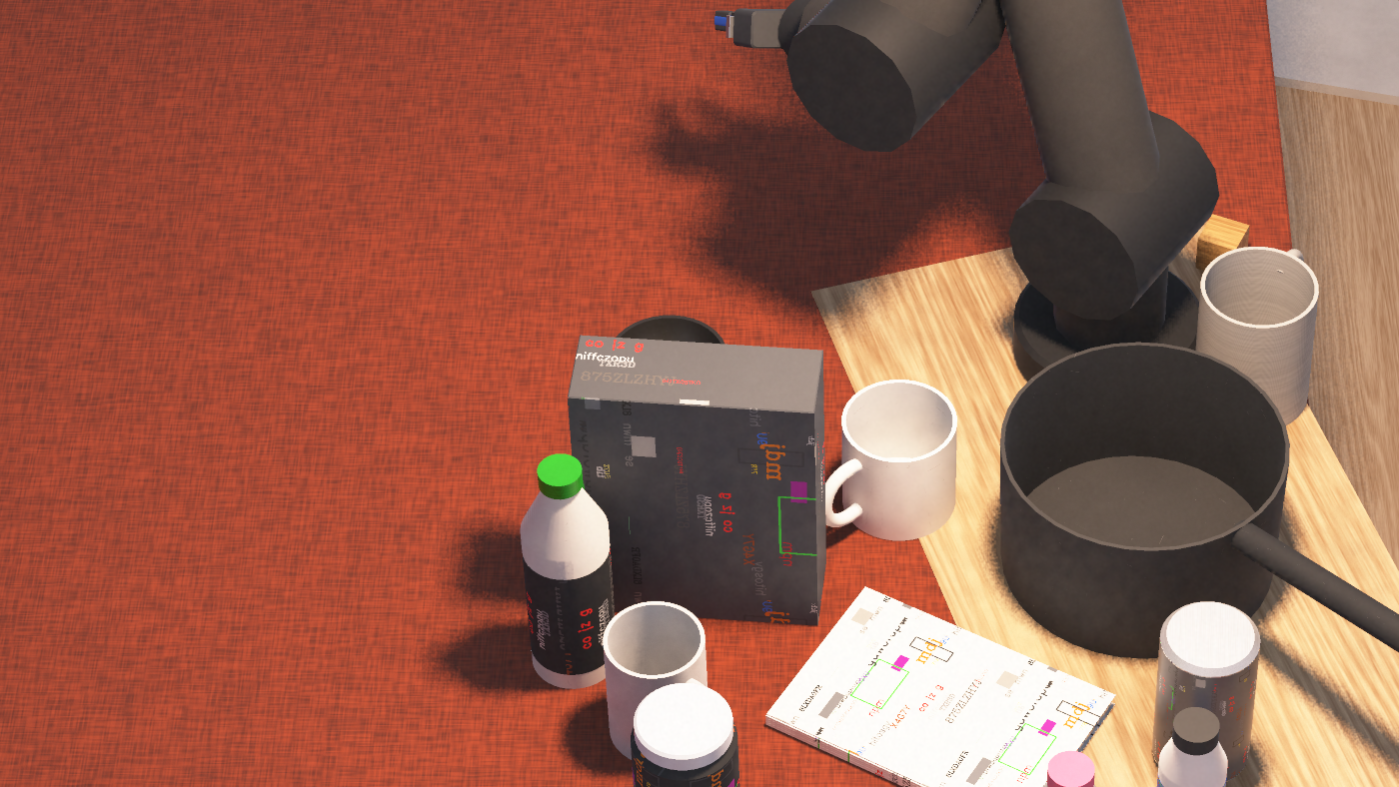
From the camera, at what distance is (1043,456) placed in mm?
2949

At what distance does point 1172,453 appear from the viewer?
9.757 ft

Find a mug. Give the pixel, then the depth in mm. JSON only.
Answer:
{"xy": [1262, 321], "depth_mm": 3031}

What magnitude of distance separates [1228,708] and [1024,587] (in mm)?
213

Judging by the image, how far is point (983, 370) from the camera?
3055mm

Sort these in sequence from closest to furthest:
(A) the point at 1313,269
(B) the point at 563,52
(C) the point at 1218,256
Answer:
(C) the point at 1218,256 → (B) the point at 563,52 → (A) the point at 1313,269

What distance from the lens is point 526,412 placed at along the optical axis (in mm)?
3040

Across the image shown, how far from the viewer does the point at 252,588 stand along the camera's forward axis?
2926mm

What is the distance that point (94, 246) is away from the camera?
3.182m

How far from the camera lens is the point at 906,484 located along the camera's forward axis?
2.896 meters

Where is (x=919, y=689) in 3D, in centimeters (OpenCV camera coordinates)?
(15.2, 20.4, 282.6)

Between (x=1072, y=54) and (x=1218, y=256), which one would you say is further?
(x=1218, y=256)

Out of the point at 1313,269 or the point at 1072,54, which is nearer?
the point at 1072,54

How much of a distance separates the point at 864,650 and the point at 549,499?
26.5 cm

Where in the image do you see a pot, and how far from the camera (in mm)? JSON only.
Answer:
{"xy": [1150, 484], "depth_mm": 2963}

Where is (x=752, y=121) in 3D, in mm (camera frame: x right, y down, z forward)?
(43, -217, 3259)

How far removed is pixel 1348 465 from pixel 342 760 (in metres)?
1.558

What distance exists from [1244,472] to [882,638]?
0.296m

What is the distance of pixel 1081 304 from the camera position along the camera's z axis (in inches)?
116.50
